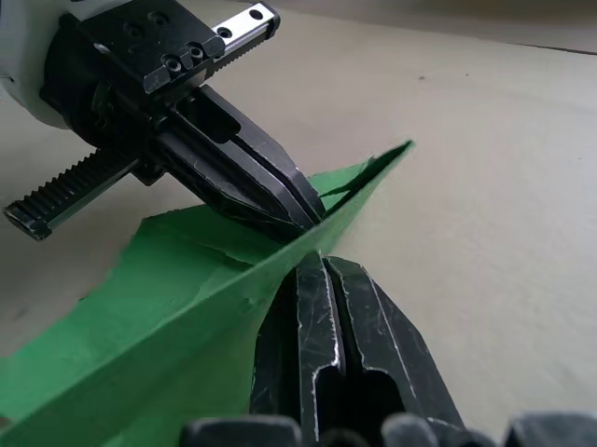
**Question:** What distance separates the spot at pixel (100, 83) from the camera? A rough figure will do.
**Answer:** The depth is 5 in.

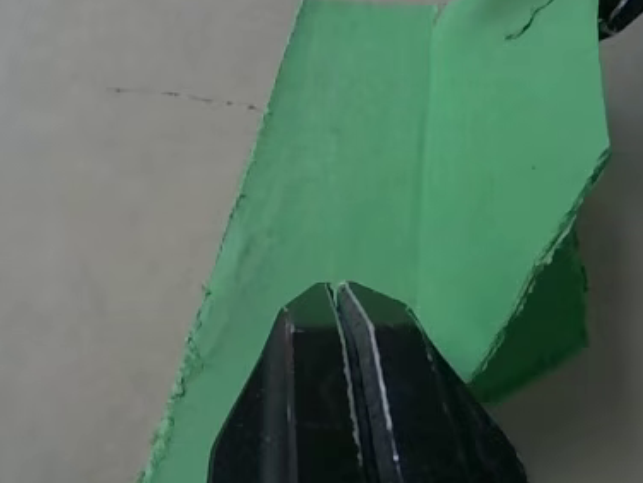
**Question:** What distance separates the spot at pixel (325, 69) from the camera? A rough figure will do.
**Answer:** The depth is 6 in.

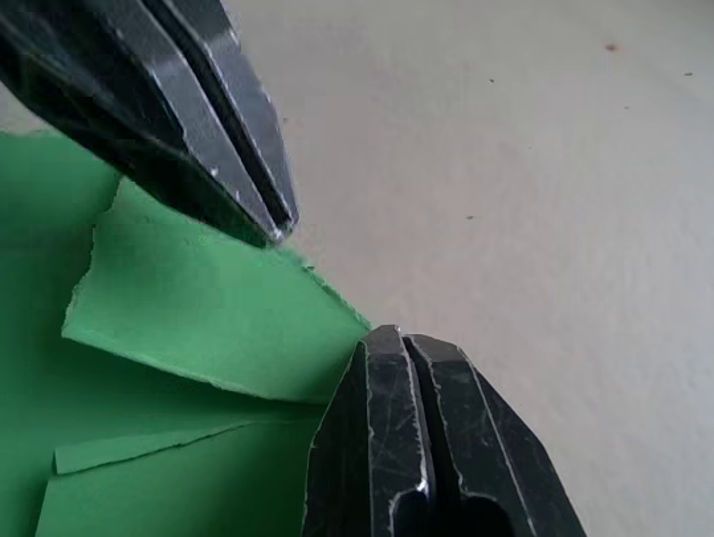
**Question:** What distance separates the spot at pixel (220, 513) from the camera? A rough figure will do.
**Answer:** The depth is 3 in.

